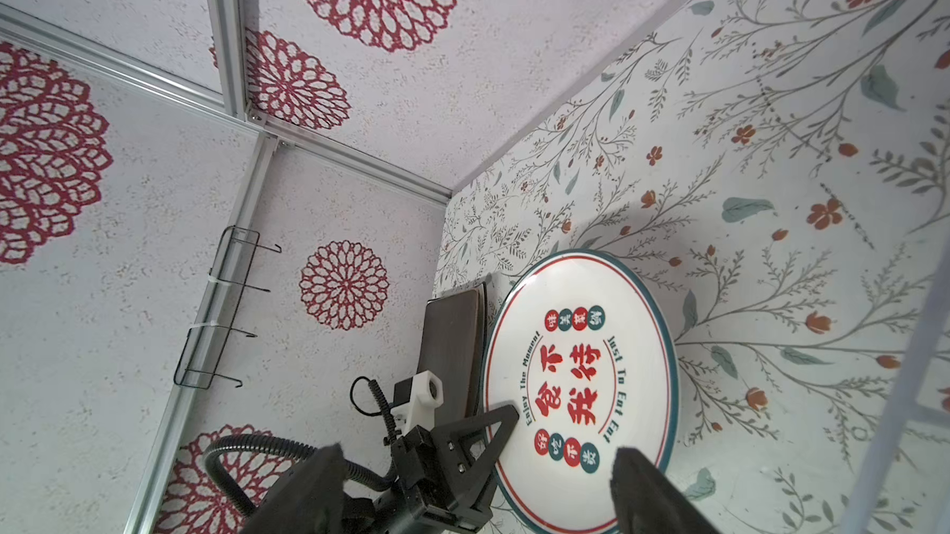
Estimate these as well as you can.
the plate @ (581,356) offset from the jaw tips along pointing direction: 16 cm
L/R of the plate w.r.t. gripper: Right
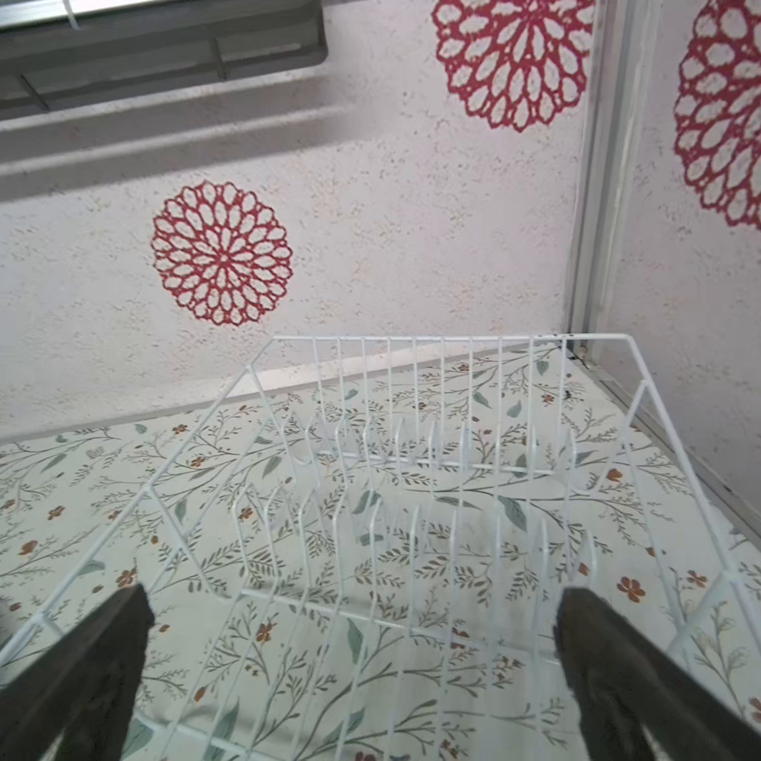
the dish rack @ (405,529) offset from the jaw tips along pointing direction: 21 cm
L/R of the dish rack w.r.t. gripper: Right
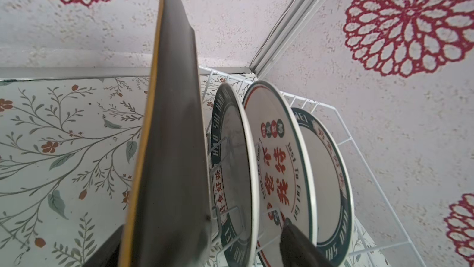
the round plate @ (330,173) offset from the jaw tips along pointing direction: 9 cm
L/R of the round plate @ (330,173) w.r.t. gripper: Right
